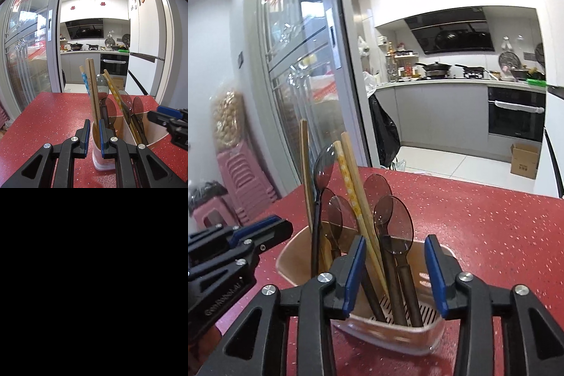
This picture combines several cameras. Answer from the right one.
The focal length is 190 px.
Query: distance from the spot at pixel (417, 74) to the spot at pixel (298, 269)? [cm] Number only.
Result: 254.3
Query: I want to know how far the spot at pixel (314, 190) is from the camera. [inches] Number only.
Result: 7.4
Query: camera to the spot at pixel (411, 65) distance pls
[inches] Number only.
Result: 83.2
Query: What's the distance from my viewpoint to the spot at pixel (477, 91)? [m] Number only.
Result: 1.431
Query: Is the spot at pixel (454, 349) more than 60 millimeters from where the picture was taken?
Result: yep
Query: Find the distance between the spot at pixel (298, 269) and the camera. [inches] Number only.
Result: 7.0
